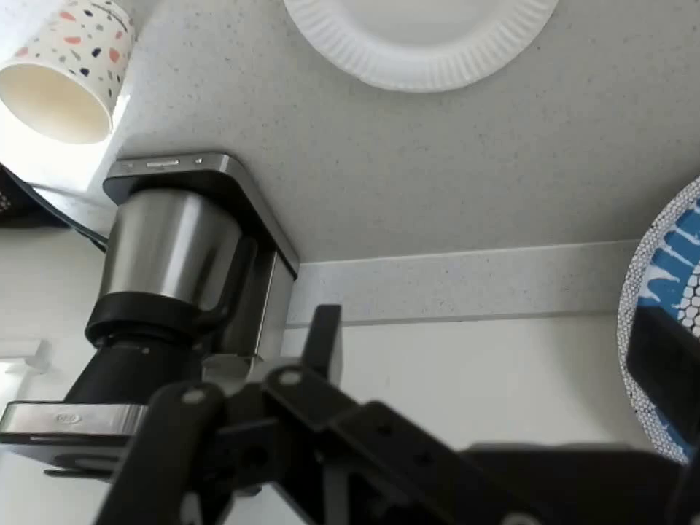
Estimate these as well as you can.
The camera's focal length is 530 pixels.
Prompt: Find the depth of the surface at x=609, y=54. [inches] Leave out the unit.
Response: 18.3

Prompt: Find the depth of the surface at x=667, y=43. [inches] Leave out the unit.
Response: 17.6

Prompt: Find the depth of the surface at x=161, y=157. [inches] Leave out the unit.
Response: 25.5

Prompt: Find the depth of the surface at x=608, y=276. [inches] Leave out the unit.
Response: 26.6

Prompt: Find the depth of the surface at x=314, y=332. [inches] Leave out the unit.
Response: 5.5

